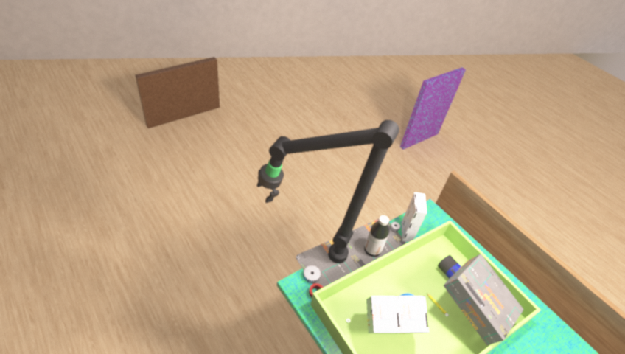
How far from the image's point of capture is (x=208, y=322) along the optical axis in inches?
85.29

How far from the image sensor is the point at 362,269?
1.34 metres

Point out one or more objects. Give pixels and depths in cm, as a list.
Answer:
- box [413,217]: 143.5 cm
- bottle [376,237]: 139.4 cm

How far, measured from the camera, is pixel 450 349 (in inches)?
49.93

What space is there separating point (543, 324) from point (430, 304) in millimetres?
375

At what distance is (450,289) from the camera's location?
1250 mm

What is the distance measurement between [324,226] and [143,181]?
124.1 cm

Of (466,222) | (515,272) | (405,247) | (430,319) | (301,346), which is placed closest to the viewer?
(430,319)

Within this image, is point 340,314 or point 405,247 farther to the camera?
point 405,247

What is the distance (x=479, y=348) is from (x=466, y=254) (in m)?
0.34

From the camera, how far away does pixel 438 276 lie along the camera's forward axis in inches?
56.82

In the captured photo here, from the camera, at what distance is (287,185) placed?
290.1cm

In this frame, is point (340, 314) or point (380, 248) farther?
point (380, 248)

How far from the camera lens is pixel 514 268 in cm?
158.1

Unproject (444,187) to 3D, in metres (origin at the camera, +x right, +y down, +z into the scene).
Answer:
(0.549, 0.044, 1.734)

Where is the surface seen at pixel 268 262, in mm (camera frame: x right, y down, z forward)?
(-258, 501, 2458)

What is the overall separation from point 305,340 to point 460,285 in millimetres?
1172

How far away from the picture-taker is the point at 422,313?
120.4cm
